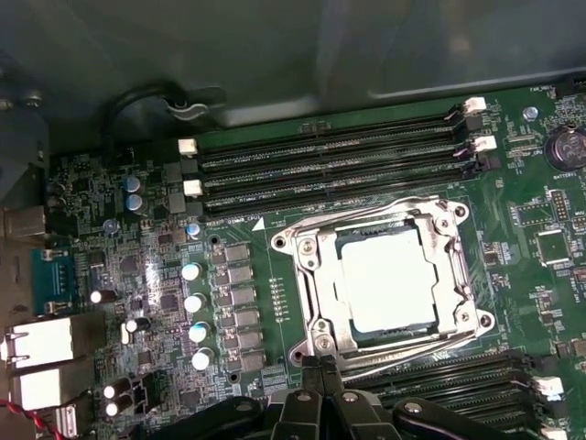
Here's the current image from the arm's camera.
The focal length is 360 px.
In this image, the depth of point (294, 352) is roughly 17 centimeters.
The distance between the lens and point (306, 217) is 18 centimeters.
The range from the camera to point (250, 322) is 17 centimeters.
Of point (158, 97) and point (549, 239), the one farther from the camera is point (549, 239).
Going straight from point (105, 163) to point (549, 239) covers 23 centimeters.
